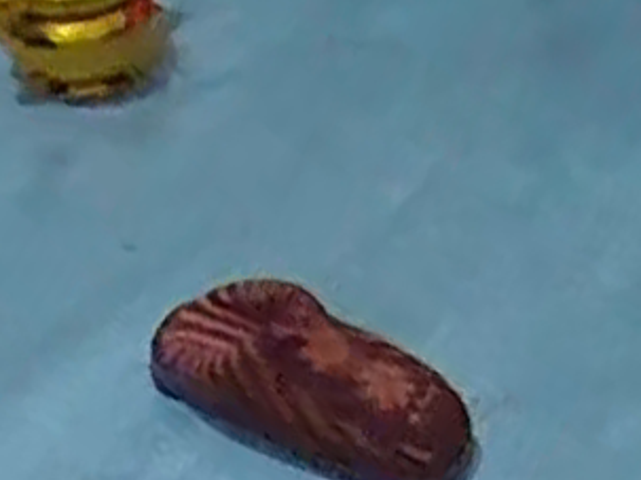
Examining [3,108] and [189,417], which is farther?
[3,108]

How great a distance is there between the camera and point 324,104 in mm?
1489

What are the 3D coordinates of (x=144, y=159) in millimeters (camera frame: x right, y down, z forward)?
(-169, -77, 1424)

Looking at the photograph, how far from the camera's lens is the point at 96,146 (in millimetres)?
1414

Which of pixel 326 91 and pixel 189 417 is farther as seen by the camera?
pixel 326 91

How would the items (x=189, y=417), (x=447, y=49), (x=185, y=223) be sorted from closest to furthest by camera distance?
(x=189, y=417) < (x=185, y=223) < (x=447, y=49)

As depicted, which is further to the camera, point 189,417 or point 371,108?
point 371,108

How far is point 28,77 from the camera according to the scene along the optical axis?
55.87 inches

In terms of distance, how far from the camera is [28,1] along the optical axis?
134.5 centimetres

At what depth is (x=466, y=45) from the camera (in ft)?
4.976

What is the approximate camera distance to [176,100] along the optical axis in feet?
4.789

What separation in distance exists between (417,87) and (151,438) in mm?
581

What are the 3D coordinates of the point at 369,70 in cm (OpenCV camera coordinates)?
(5.1, -17.5, 151.0)

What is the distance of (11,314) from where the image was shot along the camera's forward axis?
4.007 feet

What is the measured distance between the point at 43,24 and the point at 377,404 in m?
0.570

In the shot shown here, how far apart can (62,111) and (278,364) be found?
53.4 centimetres

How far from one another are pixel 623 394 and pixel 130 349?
38.9 cm

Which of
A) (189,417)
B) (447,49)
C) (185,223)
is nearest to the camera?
(189,417)

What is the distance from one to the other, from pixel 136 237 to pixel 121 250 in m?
0.022

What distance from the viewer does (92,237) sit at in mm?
1324

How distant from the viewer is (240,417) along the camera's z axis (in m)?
1.014

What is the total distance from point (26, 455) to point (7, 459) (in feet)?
0.044

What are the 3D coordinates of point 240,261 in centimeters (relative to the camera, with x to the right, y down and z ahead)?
(-7.2, 1.9, 131.0)
